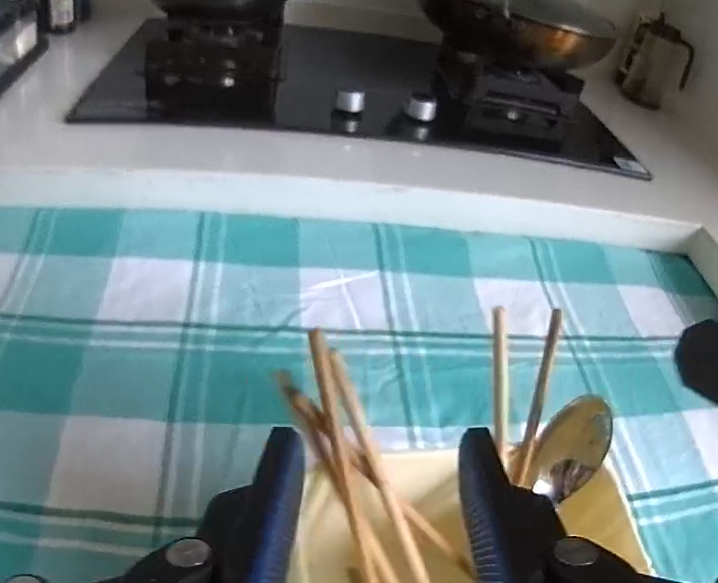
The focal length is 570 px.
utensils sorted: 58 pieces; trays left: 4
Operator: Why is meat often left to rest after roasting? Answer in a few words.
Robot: So it keeps its juices.
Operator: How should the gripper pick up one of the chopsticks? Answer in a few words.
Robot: Pinch its upper end and lift.
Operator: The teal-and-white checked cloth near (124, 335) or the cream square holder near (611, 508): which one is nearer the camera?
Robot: the cream square holder
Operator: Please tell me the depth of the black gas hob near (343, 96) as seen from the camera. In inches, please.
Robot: 25.5 inches
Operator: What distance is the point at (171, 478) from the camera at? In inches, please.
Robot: 13.9 inches
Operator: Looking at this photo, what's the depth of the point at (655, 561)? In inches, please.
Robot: 13.8 inches
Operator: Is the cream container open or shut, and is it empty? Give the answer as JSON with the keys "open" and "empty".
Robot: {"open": true, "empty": false}
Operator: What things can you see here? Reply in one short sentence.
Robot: I can see chopsticks and a spoon in a cream container, a checked cloth, and a black hob with pans on it.
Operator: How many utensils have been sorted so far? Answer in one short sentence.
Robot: So far, 58 pieces have been sorted.
